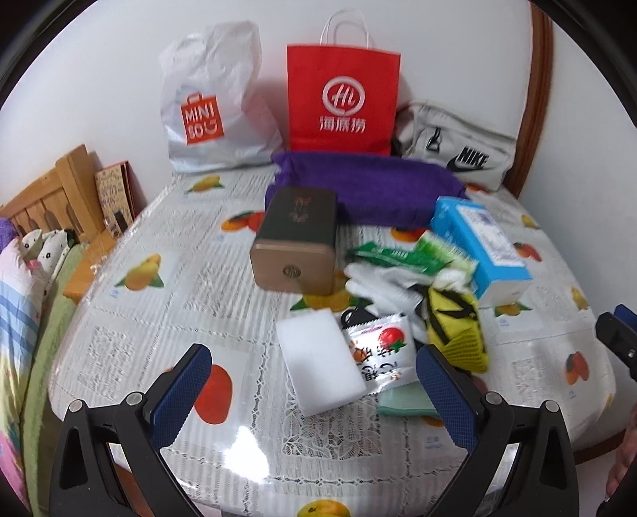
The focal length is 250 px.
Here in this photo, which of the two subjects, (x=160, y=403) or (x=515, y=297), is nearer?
(x=160, y=403)

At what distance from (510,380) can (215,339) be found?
1.032ft

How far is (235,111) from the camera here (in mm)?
352

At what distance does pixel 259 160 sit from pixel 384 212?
298 mm

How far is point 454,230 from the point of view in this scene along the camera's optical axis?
27.7 cm

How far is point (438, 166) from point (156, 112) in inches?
29.69

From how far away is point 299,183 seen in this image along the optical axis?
1.298ft

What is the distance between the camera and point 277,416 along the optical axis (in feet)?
0.56

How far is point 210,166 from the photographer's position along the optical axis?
0.45 m

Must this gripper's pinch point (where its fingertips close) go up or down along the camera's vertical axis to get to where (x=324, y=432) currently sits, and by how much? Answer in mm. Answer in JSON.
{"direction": "down", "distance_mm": 87}

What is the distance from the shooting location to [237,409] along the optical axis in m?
0.17

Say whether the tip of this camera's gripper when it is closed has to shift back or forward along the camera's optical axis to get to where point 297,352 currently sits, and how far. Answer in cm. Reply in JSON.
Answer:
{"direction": "forward", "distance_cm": 5.2}

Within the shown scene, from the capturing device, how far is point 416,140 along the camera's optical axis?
467mm

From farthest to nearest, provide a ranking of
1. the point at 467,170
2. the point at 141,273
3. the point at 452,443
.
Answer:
the point at 467,170
the point at 141,273
the point at 452,443

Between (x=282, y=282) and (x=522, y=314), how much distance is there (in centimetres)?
32.1

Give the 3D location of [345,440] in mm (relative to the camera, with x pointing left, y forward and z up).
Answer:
(-24, 159, -128)

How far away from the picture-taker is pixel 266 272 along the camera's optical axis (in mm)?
240

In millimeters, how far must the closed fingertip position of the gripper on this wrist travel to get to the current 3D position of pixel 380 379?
97

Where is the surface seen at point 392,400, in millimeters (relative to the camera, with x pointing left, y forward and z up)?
(-66, 181, -105)

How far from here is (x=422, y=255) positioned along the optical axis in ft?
0.83

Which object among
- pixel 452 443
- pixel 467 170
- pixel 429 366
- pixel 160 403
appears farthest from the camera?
pixel 467 170

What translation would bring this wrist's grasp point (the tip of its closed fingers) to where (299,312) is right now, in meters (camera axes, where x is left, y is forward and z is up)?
(0.014, 0.113, -0.001)

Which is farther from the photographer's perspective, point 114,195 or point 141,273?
point 114,195

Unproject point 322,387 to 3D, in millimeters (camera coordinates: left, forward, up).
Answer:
(-6, 164, -81)

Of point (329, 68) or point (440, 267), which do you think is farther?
point (329, 68)

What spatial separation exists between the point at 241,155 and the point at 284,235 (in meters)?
0.32

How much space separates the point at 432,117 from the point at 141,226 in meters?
0.63
